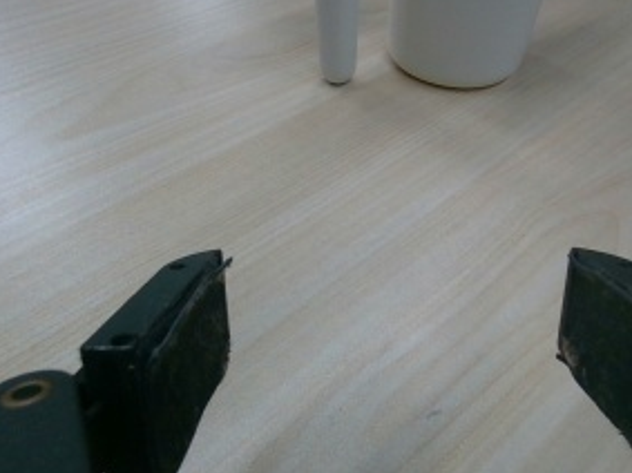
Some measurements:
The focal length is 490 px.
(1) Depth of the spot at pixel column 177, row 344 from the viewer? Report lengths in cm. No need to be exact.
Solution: 8 centimeters
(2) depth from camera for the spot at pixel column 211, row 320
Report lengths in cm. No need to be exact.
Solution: 9 centimeters
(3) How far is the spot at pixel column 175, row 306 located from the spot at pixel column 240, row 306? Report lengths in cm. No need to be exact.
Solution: 8 centimeters
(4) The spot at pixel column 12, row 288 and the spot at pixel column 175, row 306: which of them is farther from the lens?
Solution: the spot at pixel column 12, row 288
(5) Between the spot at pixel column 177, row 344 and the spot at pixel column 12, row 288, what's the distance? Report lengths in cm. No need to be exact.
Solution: 11 centimeters
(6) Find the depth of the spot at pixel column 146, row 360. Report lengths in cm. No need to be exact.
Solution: 7 centimeters
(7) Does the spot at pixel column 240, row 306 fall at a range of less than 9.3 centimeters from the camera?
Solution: no
